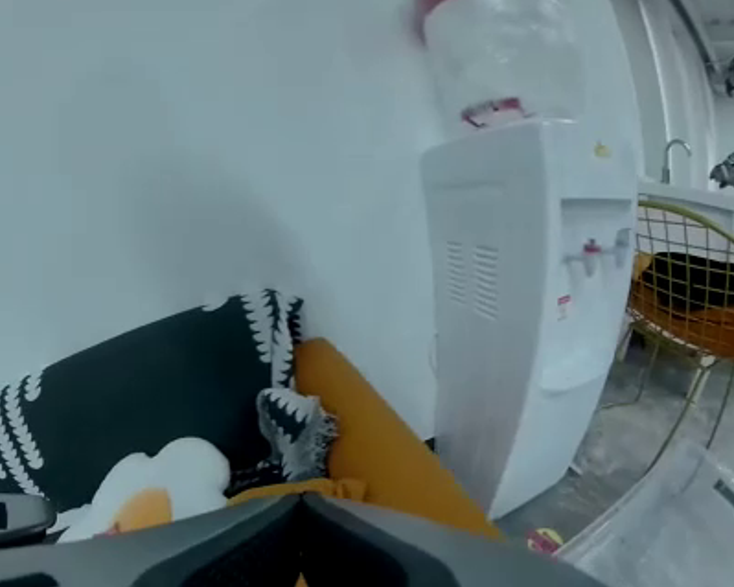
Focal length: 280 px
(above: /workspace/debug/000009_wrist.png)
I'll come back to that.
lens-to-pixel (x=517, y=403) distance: 441 millimetres.
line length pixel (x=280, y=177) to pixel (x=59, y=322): 470 millimetres.
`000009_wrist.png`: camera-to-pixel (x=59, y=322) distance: 306 millimetres.
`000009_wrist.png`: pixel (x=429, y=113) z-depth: 542 millimetres.
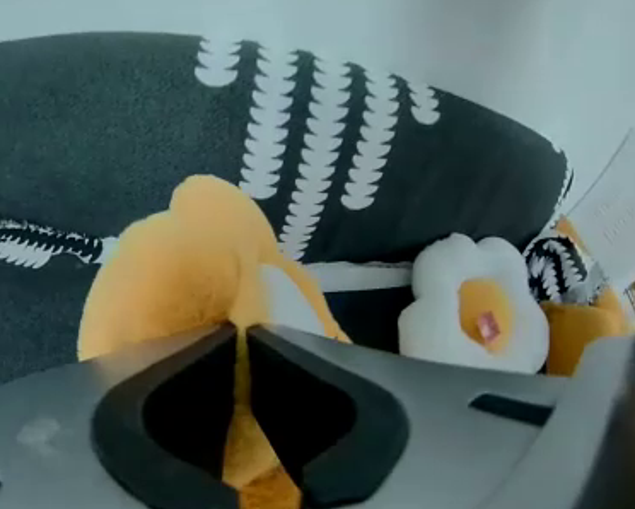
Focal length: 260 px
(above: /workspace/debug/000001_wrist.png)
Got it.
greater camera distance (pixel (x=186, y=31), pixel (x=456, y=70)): Pixel (x=456, y=70).
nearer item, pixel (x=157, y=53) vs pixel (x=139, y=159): Pixel (x=157, y=53).
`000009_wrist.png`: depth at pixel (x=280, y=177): 450 millimetres.
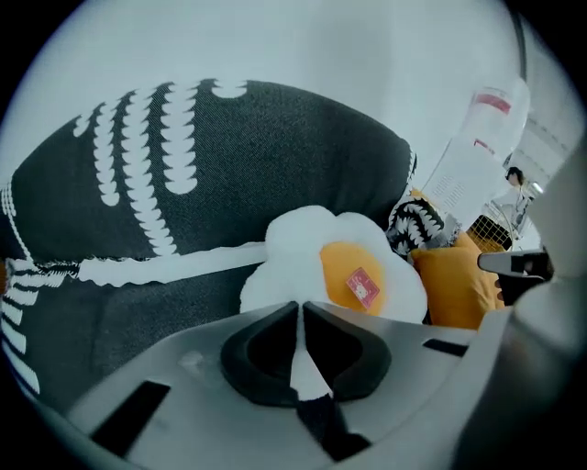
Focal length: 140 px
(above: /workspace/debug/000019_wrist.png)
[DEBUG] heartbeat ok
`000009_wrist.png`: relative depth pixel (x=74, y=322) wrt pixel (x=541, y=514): -228 millimetres.
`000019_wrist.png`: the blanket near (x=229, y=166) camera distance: 165 millimetres.
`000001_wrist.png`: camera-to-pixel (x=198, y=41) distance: 189 millimetres.
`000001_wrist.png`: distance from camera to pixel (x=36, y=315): 207 millimetres.
